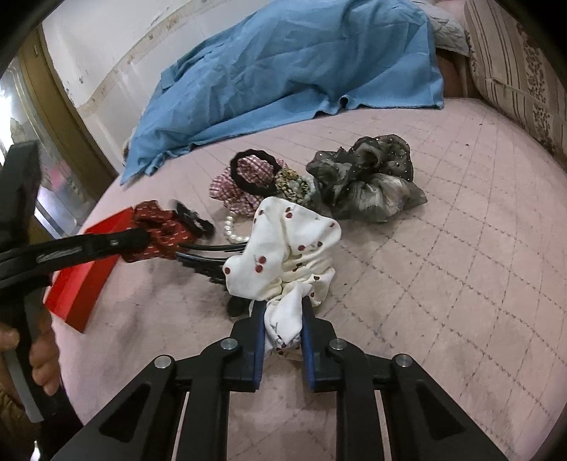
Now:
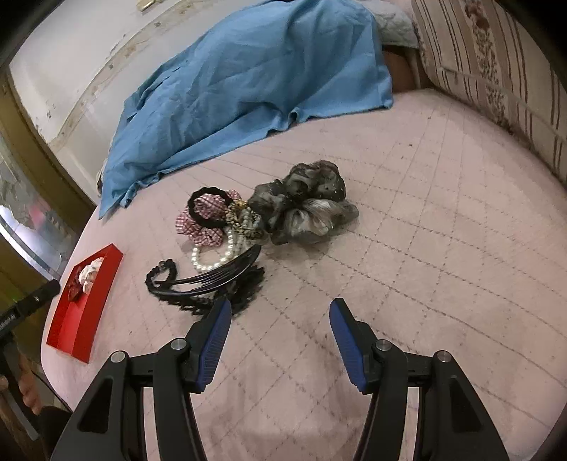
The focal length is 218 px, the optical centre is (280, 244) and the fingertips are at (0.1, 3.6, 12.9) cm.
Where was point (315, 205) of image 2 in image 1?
[385, 180]
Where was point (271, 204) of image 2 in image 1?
[337, 171]
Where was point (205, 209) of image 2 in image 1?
[249, 172]
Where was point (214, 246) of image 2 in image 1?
[253, 217]
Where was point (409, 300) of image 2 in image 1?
[482, 299]
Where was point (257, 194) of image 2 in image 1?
[318, 160]
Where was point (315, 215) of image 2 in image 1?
[384, 192]
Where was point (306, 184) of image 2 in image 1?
[375, 156]
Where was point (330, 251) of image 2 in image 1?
[396, 236]
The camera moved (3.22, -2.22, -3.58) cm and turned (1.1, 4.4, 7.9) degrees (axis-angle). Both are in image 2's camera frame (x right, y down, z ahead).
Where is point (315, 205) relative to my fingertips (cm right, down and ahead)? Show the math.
Same point in image 1: (385, 180)
Lens distortion: too large to triangulate
Depth by eye ~ 19.6 cm
Right of the camera = (x - centre x) * depth / focal length = (315 - 280) * 19.6 / 218 = 3.1 cm
Down from the camera = (y - centre y) * depth / focal length = (205 - 244) * 19.6 / 218 = -3.5 cm
Offset = (right, down, depth) - fingertips = (3.1, -3.5, 19.6) - (0.1, 3.6, 12.9) = (3.0, -7.1, 6.7) cm
Between the fingers? no
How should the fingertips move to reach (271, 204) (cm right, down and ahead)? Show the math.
Same point in image 1: (337, 171)
Lens distortion: small
Without the rotation = (337, 171) rotated by (-1.1, -4.4, -7.9) degrees = (309, 171)
Parallax in x = 309 - 271 = 38 px
Pixels from centre = 309 - 280 = 29 px
Depth = (focal length * move right - pixels from centre * move ahead) / parallax = (218 * 3.22 - 29 * (-3.58)) / 38 = (701.96 - (-103.82)) / 38 = 805.78 / 38 = 21.2 cm
Right of the camera = (x - centre x) * depth / focal length = (271 - 280) * 21.2 / 218 = -0.9 cm
Down from the camera = (y - centre y) * depth / focal length = (204 - 244) * 21.2 / 218 = -3.9 cm
Offset = (right, down, depth) - fingertips = (-0.9, -3.9, 21.2) - (0.1, 3.6, 12.9) = (-1.0, -7.5, 8.3) cm
Between the fingers? no
